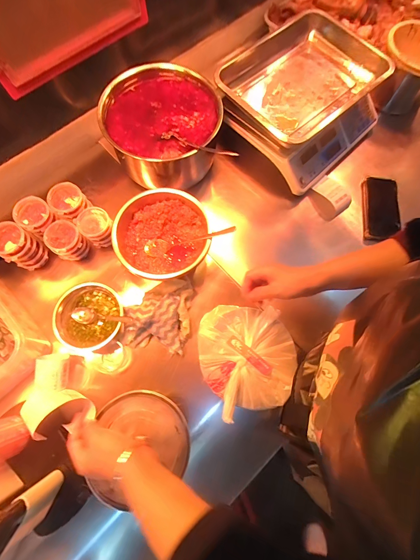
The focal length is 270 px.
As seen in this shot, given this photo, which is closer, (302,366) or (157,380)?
(302,366)

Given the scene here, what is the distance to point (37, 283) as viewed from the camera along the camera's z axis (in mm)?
610

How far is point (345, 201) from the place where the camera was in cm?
66.0

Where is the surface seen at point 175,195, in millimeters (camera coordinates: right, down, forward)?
(-72, -178, 566)

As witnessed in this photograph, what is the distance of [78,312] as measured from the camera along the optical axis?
0.56 metres

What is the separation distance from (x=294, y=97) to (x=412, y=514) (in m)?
0.77

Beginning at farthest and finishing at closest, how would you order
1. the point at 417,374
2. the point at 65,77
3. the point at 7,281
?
the point at 65,77 → the point at 7,281 → the point at 417,374

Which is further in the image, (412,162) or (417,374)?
(412,162)

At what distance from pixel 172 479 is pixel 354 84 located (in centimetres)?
92.9

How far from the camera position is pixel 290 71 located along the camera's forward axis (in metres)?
0.66

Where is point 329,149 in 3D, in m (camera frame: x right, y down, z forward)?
(0.305, -0.333, 0.687)

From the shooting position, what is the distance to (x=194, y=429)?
530 millimetres

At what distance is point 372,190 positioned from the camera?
68.6 cm

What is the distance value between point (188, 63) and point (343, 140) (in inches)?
31.61

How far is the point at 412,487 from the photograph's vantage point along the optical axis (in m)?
0.17

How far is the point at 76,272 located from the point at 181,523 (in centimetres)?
51.3

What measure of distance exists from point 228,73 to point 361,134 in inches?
18.73

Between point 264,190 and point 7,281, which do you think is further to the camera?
point 264,190

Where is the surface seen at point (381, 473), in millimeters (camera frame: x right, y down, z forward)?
(117, 132, 184)

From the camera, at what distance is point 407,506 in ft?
0.54

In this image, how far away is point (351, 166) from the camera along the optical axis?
28.39 inches

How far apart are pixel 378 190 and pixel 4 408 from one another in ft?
3.19

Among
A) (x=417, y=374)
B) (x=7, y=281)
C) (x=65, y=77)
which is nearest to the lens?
(x=417, y=374)
